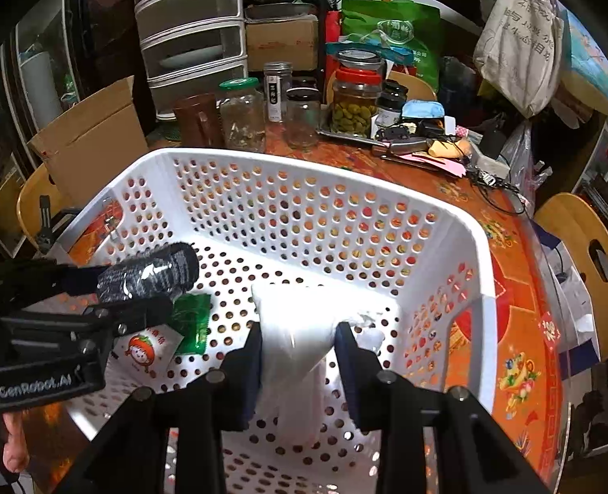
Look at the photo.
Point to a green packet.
(193, 319)
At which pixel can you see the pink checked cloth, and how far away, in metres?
I can't spot any pink checked cloth.
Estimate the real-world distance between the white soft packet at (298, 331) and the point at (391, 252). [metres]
0.121 m.
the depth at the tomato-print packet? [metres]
0.179 m.
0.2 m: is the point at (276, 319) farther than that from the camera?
No.
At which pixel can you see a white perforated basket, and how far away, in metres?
(480, 246), 0.126 m
